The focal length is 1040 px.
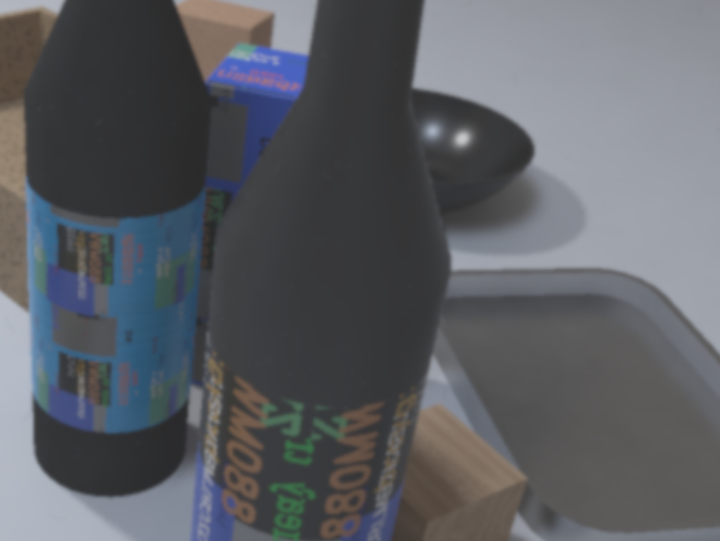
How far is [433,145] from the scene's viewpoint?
0.84m

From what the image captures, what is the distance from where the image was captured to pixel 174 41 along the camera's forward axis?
0.39m

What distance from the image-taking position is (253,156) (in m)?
0.49

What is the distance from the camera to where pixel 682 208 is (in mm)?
839

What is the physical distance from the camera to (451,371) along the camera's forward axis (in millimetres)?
593

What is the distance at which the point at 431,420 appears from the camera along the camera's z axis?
47.6 cm

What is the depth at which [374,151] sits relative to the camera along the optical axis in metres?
0.30

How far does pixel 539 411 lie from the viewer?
1.914ft
